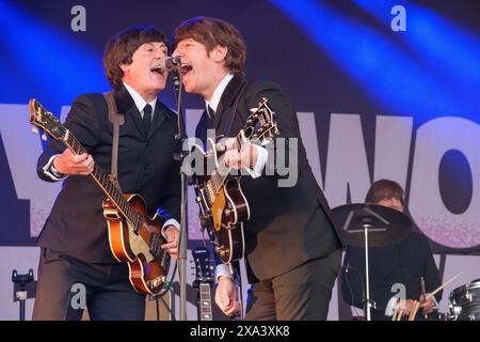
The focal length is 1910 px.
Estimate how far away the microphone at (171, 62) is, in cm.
896.1
